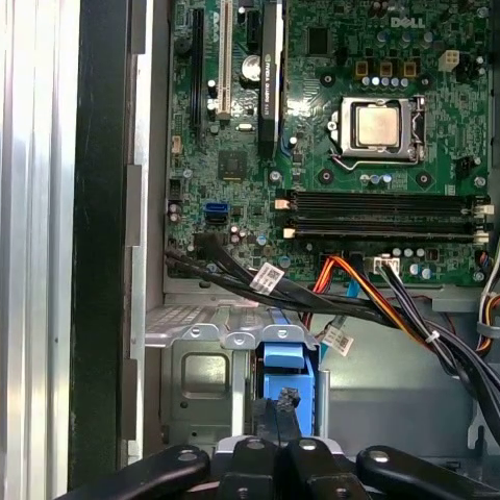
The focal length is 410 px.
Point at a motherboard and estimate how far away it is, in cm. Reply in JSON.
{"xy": [330, 119], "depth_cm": 31.5}
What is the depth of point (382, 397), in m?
0.330
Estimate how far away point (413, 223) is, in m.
0.307
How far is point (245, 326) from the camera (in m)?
0.190
